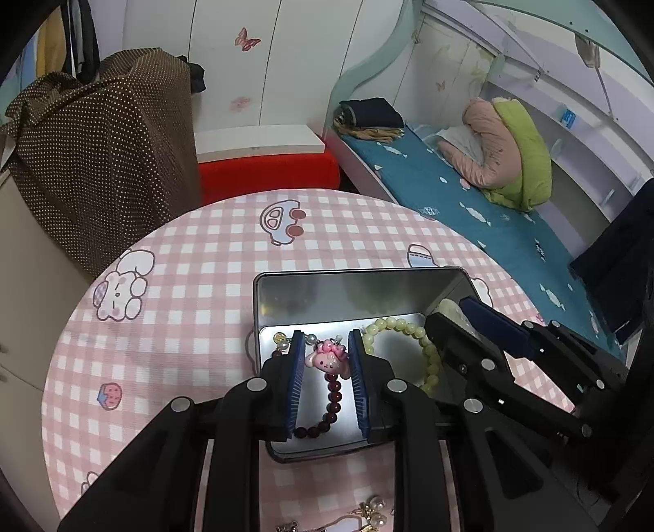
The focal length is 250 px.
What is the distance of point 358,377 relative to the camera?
0.09 metres

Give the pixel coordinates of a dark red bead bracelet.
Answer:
(333, 395)

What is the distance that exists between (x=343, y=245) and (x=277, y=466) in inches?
7.99

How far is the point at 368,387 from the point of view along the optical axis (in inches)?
3.15

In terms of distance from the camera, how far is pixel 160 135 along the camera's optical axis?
1.580 feet

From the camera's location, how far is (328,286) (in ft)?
0.49

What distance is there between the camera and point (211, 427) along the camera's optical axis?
64 mm

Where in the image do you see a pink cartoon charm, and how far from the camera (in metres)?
[327,359], 0.124 metres

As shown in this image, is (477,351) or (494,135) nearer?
(477,351)

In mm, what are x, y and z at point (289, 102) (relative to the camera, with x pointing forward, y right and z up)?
(1128, -214, 924)

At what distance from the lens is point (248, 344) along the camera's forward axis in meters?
0.17

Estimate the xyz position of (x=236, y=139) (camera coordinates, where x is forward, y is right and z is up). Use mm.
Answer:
(1033, -443, 647)

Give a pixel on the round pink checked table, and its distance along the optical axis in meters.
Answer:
[196,266], 0.204 meters

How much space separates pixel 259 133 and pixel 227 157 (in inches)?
9.93

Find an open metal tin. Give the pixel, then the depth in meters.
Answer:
[351, 288], 0.157 meters

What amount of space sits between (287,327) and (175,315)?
92 millimetres

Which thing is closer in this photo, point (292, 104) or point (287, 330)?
point (287, 330)

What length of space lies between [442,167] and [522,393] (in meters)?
1.37

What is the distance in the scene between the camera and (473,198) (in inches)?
40.97

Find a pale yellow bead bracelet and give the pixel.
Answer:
[408, 327]

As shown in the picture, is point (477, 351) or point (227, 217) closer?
point (477, 351)

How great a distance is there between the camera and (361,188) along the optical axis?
1103 millimetres
